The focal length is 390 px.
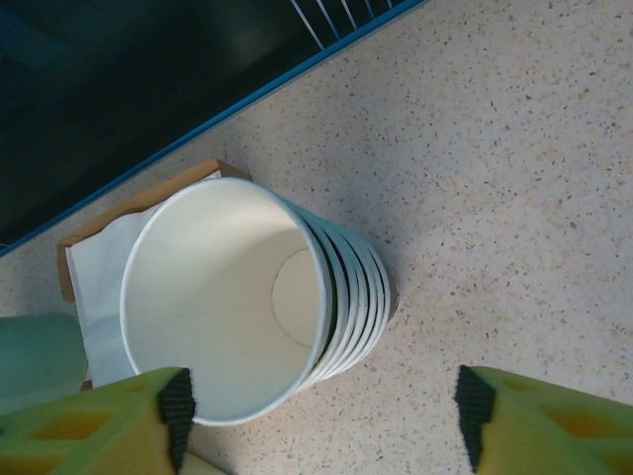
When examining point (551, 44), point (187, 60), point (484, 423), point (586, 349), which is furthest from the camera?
point (187, 60)

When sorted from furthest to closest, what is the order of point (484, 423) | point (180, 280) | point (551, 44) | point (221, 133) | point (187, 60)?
point (221, 133) → point (187, 60) → point (551, 44) → point (180, 280) → point (484, 423)

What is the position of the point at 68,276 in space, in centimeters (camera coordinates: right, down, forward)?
(-25.7, 3.6, 39.6)

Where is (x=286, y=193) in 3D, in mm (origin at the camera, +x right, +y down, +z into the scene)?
(-30, -46, 370)

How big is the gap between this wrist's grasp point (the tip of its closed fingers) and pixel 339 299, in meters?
0.05

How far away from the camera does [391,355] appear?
0.32m

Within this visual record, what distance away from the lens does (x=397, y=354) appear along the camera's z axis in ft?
1.03

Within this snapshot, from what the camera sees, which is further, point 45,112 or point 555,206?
point 45,112

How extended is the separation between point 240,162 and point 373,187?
141 mm

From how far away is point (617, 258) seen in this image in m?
0.27

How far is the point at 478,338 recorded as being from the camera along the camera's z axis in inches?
11.61

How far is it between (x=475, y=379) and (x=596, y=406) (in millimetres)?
21

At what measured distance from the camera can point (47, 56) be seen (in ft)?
0.97

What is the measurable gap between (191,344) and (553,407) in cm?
14.5

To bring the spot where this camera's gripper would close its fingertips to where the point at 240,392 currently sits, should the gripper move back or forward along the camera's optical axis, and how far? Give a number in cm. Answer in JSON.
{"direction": "forward", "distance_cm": 7.1}

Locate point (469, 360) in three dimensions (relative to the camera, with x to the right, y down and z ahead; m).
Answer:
(0.116, 0.091, 0.296)

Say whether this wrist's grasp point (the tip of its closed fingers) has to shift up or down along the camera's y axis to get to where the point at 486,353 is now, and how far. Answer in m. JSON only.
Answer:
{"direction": "down", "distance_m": 0.050}

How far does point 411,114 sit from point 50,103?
31.7cm

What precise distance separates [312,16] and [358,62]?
0.06m

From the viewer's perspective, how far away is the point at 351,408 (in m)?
0.32

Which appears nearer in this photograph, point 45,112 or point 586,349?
point 586,349

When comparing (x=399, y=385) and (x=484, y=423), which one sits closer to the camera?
(x=484, y=423)

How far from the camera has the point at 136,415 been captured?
0.224ft

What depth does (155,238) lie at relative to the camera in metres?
0.16

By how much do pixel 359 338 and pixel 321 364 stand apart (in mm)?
45

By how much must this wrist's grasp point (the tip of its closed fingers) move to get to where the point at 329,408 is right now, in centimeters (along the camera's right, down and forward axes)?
(0.9, 10.8, 23.8)

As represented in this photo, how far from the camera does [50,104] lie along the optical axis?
0.34 metres
